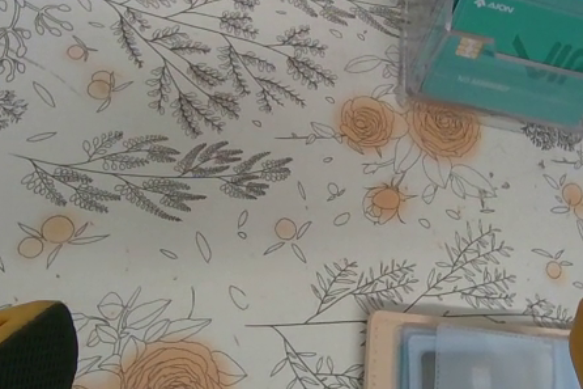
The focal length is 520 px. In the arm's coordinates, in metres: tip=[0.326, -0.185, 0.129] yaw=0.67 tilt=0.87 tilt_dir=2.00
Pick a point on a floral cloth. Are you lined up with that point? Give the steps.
Floral cloth: at (157, 135)
Where the gripper would land if lowered vertically: (239, 336)
Gap right in the image ≈ -0.038 m
Gap up in the image ≈ 0.080 m
Image right, in the arm's axes = (cos(yaw), sin(yaw)) = (cos(0.67), sin(0.67)) = (0.784, 0.621)
Image up, in the arm's axes = (-sin(yaw), cos(yaw)) = (-0.621, 0.784)
Move = gap right × image right + gap up × image up = -0.038 × (0.784, 0.621) + 0.080 × (-0.621, 0.784) = (-0.079, 0.039) m
New position = tip + move = (0.326, -0.185) + (-0.079, 0.039) = (0.247, -0.146) m
Distance to move = √((-0.079)² + 0.039²) = 0.088 m
Lined up (within 0.02 m)? 0.088 ≥ 0.02, so no
